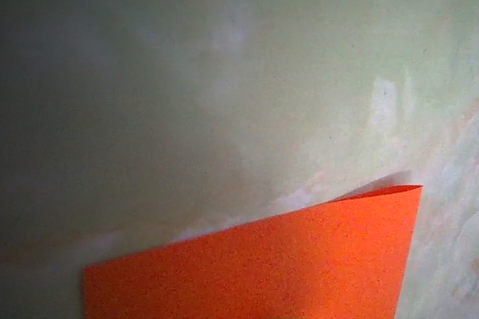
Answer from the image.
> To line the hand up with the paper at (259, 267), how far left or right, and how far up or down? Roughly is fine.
0 cm to the left, then 2 cm up
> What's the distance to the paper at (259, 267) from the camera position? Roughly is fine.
about 8 cm
